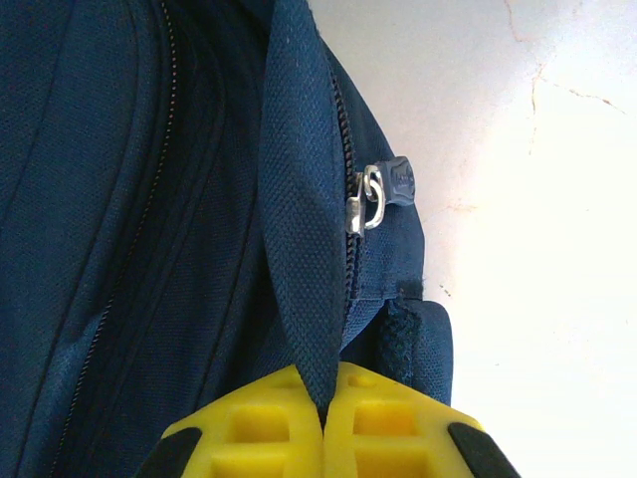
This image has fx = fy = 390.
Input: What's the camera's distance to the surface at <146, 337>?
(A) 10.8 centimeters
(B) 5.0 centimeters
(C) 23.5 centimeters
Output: (A)
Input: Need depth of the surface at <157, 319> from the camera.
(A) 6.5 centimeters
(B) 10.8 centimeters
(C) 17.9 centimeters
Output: (B)
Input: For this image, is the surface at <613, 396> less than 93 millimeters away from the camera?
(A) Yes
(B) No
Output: (B)
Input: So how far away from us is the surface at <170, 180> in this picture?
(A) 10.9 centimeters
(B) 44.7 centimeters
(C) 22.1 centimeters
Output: (A)
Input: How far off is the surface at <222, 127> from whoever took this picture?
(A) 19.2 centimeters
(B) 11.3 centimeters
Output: (B)
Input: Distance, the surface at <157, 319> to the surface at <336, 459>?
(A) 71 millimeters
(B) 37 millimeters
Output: (A)
